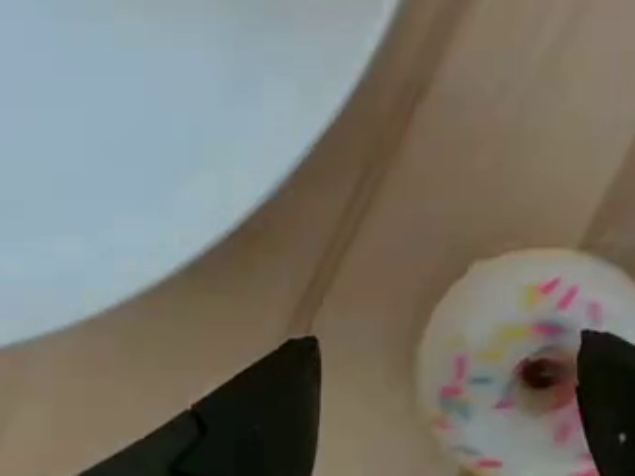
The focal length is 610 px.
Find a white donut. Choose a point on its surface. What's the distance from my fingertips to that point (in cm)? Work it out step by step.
Where the fingertips would meet: pixel (443, 349), depth: about 11.0 cm
White donut: pixel (514, 314), depth: about 11.6 cm
Ahead = object depth - fingertip depth = 11.6 - 11.0 = 0.6 cm
Right of the fingertips: about 1.4 cm
Down from the fingertips: about -0.5 cm
Straight-line distance = sqrt(ahead^2 + right^2 + down^2) = sqrt(0.6^2 + 1.4^2 + (-0.5)^2) = 1.6 cm
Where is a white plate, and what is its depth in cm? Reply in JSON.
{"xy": [70, 86], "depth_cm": 11.3}
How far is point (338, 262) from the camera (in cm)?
12.9
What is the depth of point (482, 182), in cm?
12.7
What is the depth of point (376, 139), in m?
0.124
